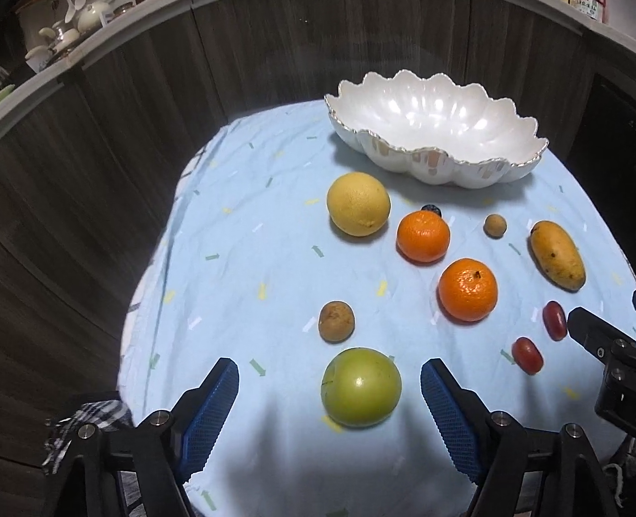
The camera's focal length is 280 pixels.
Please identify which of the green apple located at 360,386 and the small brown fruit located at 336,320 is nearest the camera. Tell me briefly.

The closer one is the green apple.

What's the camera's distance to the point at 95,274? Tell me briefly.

57.9 centimetres.

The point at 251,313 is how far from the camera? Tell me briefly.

It's 21.8 centimetres away.

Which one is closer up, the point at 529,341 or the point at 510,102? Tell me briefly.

It's the point at 529,341.

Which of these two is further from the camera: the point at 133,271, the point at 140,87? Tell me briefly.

I think the point at 133,271.

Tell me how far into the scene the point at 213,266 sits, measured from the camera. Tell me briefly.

25.2 centimetres, roughly.

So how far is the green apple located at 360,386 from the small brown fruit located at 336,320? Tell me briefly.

I get 5.7 centimetres.

